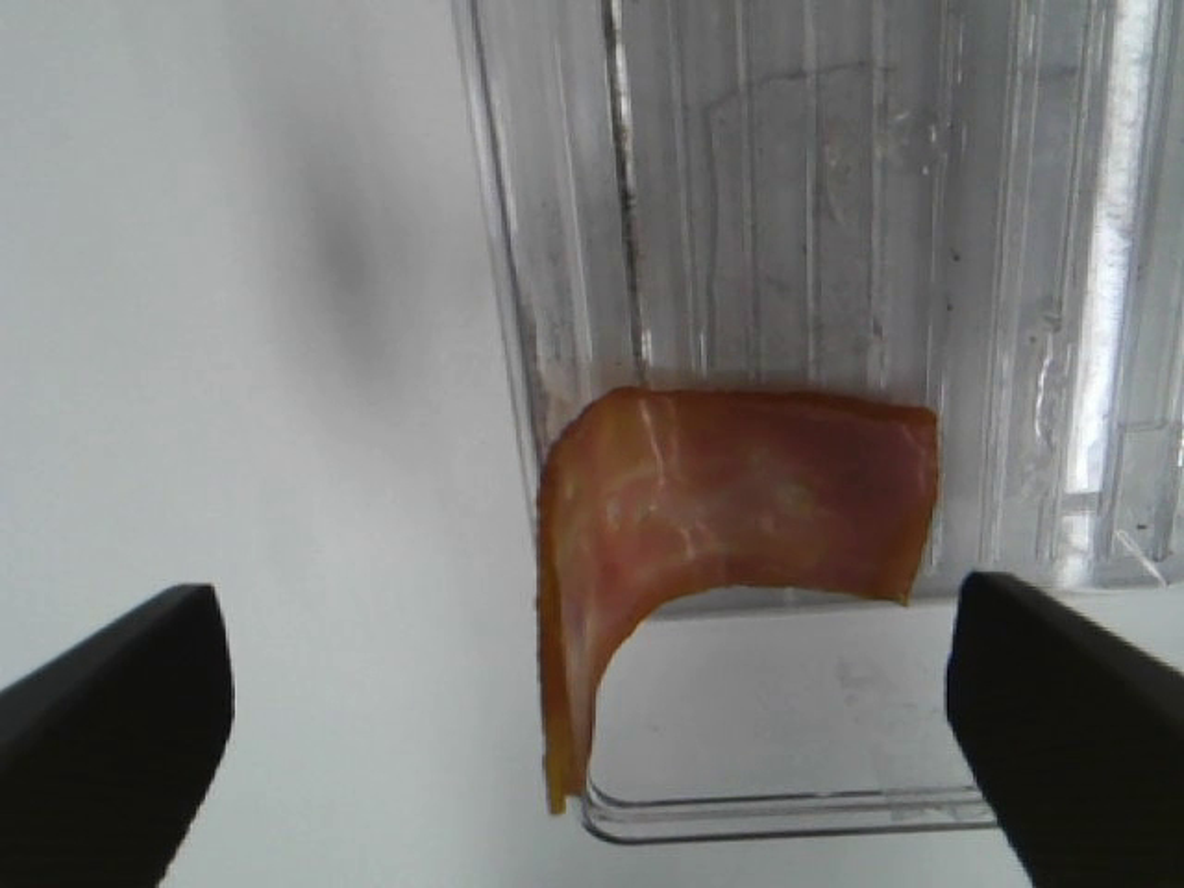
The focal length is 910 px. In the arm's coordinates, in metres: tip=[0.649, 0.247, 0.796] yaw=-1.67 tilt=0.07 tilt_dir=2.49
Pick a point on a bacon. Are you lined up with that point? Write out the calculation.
Bacon: at (676, 494)
Where the gripper would land: (593, 506)
Offset right in the picture ≈ 0.016 m
Offset up in the picture ≈ -0.009 m
Picture right, in the arm's axes = (cos(yaw), sin(yaw)) = (cos(-1.67), sin(-1.67)) = (-0.099, -0.995)
Picture up, in the arm's axes = (-sin(yaw), cos(yaw)) = (0.995, -0.099)
Move = offset right × picture right + offset up × picture up = 0.016 × (-0.099, -0.995) + (-0.009) × (0.995, -0.099) = (-0.011, -0.015) m
New position = tip + move = (0.649, 0.247) + (-0.011, -0.015) = (0.638, 0.232) m
Distance to move = √((-0.011)² + (-0.015)²) = 0.019 m
Lined up (within 0.02 m)? 0.019 < 0.02, so yes
